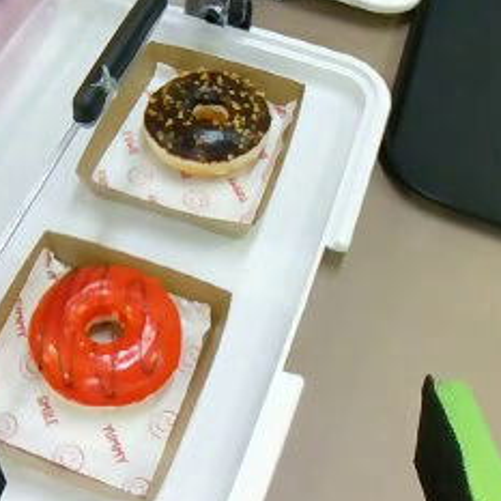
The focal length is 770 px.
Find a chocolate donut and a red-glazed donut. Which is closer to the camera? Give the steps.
Chocolate donut: at (205, 123), depth ≈ 57.0 cm
Red-glazed donut: at (119, 370), depth ≈ 44.4 cm
Compare the depths: 44.4 < 57.0
Closer to the camera: red-glazed donut
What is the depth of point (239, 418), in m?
0.462
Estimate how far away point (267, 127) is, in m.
0.570
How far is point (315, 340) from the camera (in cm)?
49.9
